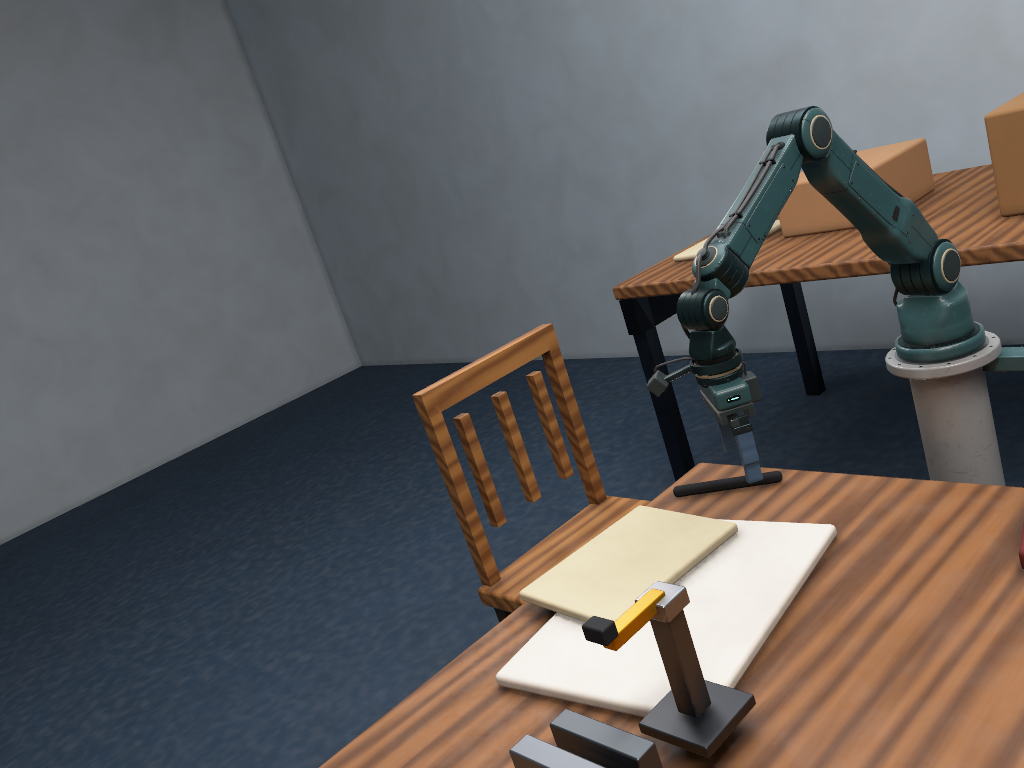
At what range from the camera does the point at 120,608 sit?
13.665 feet

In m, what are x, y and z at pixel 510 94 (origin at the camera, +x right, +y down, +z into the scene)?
(-0.009, -1.656, 5.218)

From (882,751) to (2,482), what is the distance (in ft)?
20.18

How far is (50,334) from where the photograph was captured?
19.948ft

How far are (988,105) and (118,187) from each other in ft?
17.74

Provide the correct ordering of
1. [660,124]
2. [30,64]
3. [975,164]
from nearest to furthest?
[975,164], [660,124], [30,64]

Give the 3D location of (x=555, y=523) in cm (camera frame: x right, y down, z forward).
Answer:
(17.0, 54.5, 356.3)

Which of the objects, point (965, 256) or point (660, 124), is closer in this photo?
point (965, 256)

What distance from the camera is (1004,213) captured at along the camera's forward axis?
2.43 meters

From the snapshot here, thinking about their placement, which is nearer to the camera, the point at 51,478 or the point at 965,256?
the point at 965,256

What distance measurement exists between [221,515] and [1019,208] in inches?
161.03

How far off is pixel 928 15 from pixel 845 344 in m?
1.49

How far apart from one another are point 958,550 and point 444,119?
4.92m

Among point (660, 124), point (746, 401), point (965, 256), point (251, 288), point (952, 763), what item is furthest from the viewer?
point (251, 288)

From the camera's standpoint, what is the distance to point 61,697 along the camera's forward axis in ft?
11.43

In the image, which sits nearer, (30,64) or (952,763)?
(952,763)

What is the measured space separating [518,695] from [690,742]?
321 millimetres

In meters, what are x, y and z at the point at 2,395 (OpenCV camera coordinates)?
(-3.290, 0.074, 5.892)

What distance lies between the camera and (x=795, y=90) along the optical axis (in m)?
4.02

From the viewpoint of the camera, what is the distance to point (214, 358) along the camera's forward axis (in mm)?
6820

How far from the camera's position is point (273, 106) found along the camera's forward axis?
6992mm

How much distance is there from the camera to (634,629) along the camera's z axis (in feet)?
3.23

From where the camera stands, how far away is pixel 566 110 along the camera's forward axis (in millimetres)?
4976
